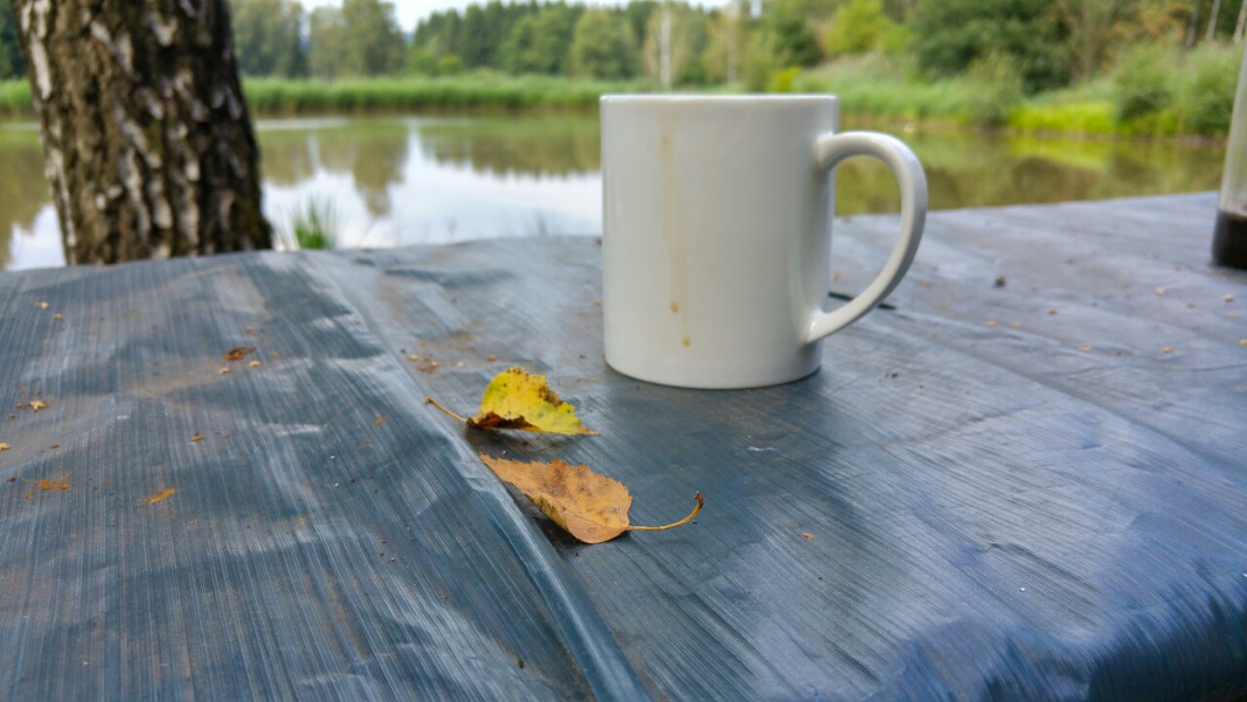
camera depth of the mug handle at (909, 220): 346 millimetres.
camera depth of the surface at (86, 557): 269 millimetres.
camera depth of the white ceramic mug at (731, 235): 364 millimetres.
